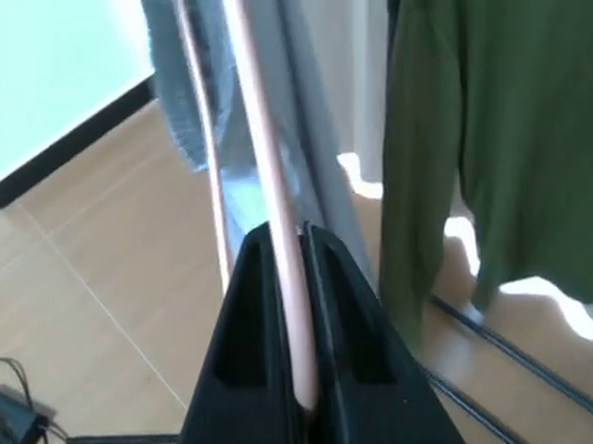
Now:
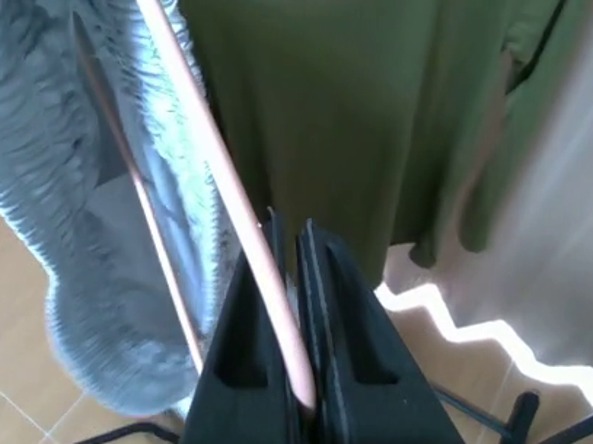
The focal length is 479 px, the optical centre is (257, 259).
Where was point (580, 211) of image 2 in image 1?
out of view
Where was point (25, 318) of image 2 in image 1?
[178, 295]
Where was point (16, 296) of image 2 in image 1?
[172, 273]
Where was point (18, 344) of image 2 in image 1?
[170, 320]
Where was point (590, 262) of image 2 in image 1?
out of view
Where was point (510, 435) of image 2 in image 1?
out of view
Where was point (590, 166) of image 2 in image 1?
out of view
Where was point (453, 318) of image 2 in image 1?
out of view
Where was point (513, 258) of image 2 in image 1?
out of view
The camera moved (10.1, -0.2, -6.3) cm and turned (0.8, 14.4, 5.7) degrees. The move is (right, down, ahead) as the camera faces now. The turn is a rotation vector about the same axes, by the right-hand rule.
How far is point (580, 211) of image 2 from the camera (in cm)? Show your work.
Same point in image 1: out of view, so can't triangulate
Depth by eye ≈ 71.1 cm
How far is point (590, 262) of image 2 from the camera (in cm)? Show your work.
Same point in image 1: out of view, so can't triangulate
Depth by eye ≈ 77.8 cm
